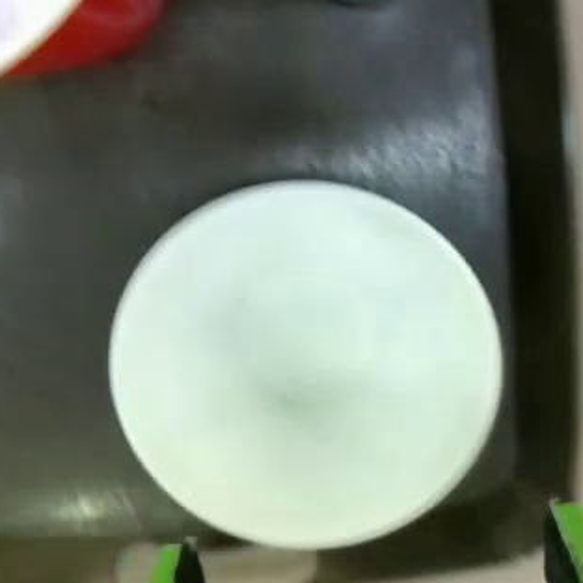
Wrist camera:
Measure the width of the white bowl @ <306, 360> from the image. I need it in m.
0.114 metres
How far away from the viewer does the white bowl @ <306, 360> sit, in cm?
19.5 centimetres
